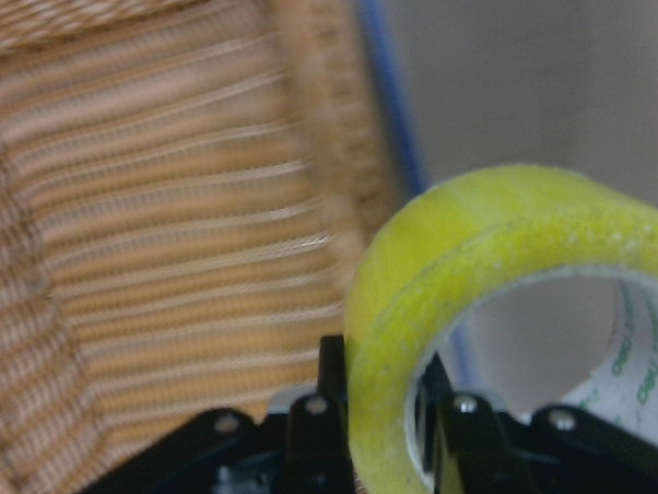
From this vantage point, how far off is point (432, 212) (centimetres)?

14.1 centimetres.

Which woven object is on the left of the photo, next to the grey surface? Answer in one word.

Basket

Please estimate how far point (644, 127) lies from the roll at pixel (463, 296). Answer in centimetres.

21.6 centimetres.

What's the z-distance of the roll at pixel (463, 296) from the camera (centimetres)?

12.0 centimetres.

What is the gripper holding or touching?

It is gripping the side of a roll of yellow tape.

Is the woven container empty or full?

The part of it that can be seen is empty.

